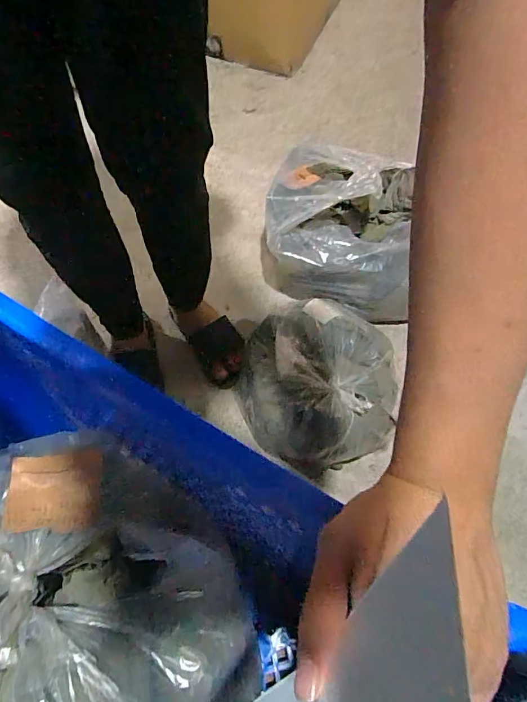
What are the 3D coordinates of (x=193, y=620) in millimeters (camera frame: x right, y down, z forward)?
(-67, 257, 411)

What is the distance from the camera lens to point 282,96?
1469 millimetres

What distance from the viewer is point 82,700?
0.324 metres

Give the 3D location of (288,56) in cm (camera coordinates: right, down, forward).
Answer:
(8.7, -101.8, 149.1)

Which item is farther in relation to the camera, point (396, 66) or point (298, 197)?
point (396, 66)

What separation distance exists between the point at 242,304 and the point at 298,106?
0.815m

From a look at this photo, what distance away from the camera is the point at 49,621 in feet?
1.150

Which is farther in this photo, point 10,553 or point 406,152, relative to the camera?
point 406,152

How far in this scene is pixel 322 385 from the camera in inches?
29.72

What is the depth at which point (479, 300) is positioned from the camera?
17.9cm

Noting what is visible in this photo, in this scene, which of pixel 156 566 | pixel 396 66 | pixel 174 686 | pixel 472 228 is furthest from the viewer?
pixel 396 66

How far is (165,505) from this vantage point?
473mm

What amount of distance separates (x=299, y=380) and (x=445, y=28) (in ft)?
2.018

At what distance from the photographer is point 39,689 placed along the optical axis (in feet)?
1.058

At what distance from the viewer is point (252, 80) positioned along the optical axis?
150.5 centimetres

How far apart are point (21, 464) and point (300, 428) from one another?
416 millimetres

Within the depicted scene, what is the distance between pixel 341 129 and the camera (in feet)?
4.589

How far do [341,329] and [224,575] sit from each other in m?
0.487

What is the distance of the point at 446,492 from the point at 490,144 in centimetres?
15.7

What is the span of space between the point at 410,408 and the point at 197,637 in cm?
33.1

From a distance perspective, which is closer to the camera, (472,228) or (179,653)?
(472,228)

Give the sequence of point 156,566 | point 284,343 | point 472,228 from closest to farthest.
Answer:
point 472,228, point 156,566, point 284,343

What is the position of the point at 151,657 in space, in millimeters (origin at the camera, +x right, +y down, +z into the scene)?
(-99, 272, 383)
